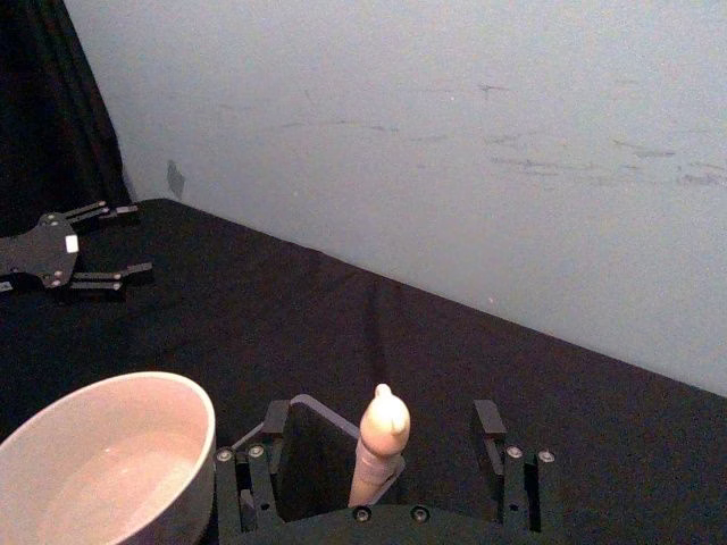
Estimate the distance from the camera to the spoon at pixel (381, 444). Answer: 15 centimeters
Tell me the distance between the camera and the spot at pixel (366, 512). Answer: 10 centimeters
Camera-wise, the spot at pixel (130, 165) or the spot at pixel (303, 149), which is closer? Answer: the spot at pixel (303, 149)
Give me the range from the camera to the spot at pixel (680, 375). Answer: 37 centimeters
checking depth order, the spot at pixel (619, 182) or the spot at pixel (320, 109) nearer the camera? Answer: the spot at pixel (619, 182)
